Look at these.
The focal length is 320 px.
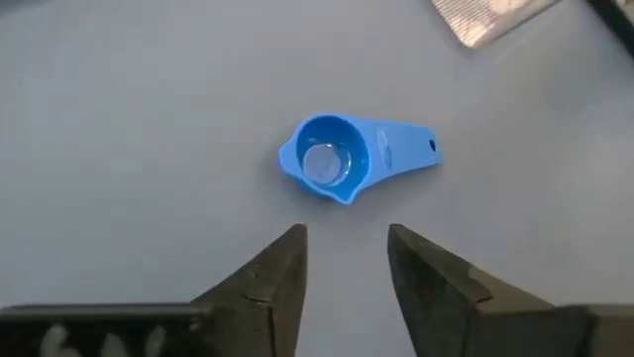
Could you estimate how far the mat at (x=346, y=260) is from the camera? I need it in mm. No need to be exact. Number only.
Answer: 203
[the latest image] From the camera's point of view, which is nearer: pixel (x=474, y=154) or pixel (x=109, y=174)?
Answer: pixel (x=109, y=174)
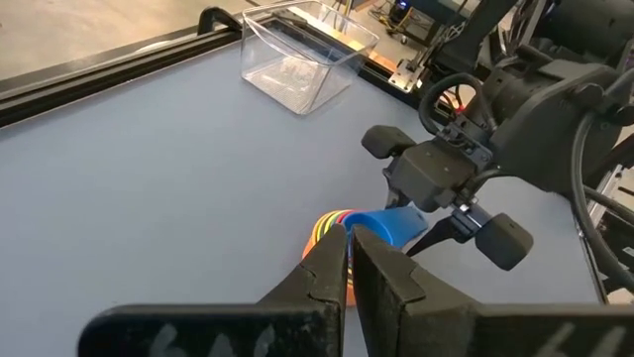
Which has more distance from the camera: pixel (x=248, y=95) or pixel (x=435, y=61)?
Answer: pixel (x=435, y=61)
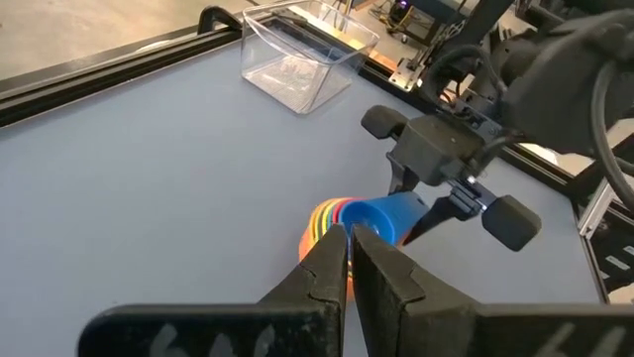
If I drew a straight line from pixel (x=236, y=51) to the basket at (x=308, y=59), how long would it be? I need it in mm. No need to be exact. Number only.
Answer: 190
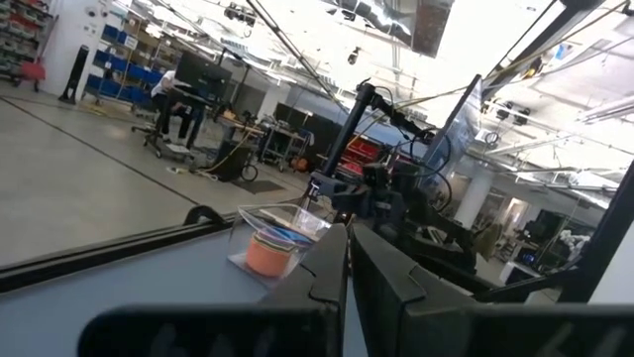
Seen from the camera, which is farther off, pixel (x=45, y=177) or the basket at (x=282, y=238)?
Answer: pixel (x=45, y=177)
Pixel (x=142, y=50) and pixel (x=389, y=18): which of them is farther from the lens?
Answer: pixel (x=142, y=50)
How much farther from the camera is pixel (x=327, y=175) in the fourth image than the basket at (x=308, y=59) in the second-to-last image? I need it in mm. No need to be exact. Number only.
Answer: 829
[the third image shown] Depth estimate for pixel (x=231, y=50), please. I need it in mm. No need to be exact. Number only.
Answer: 555
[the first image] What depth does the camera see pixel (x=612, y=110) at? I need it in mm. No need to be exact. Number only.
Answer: 351
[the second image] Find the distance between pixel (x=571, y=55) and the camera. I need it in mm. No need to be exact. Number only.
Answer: 215
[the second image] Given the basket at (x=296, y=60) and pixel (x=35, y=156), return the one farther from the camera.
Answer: basket at (x=296, y=60)
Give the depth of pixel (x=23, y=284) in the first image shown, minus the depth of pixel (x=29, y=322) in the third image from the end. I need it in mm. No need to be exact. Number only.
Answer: -76
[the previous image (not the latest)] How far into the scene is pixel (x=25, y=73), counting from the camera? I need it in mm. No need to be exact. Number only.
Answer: 1466
